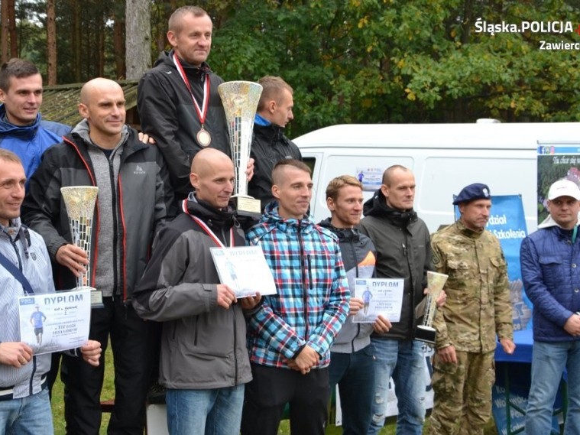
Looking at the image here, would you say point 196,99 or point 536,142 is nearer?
point 196,99

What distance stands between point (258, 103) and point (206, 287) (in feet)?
4.45

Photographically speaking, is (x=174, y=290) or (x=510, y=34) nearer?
(x=174, y=290)

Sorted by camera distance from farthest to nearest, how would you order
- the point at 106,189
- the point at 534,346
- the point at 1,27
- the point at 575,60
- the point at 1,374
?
the point at 1,27 > the point at 575,60 > the point at 534,346 > the point at 106,189 > the point at 1,374

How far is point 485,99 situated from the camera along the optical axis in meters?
15.8

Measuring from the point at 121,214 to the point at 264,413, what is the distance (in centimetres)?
123

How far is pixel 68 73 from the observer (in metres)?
28.3

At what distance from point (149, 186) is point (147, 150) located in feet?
0.62

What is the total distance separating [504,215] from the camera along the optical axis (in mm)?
6556

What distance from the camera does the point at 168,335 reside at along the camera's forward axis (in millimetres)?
3975

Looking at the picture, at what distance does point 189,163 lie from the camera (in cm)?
434

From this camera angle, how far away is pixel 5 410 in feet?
11.4

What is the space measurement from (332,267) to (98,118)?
55.6 inches

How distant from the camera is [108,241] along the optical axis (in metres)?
4.04

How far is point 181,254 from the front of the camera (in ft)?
12.8

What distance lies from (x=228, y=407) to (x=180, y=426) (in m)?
0.25

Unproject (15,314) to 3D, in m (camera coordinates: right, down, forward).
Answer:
(-1.16, 0.41, 3.48)

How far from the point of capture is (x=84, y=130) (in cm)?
412

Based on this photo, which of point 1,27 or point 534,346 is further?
point 1,27

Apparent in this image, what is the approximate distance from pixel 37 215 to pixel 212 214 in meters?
0.86

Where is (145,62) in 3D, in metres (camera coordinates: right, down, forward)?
(-2.29, -2.46, 13.10)

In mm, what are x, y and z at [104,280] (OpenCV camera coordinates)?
(-907, 306, 4030)

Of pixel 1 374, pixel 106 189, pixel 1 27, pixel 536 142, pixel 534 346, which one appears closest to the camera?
pixel 1 374
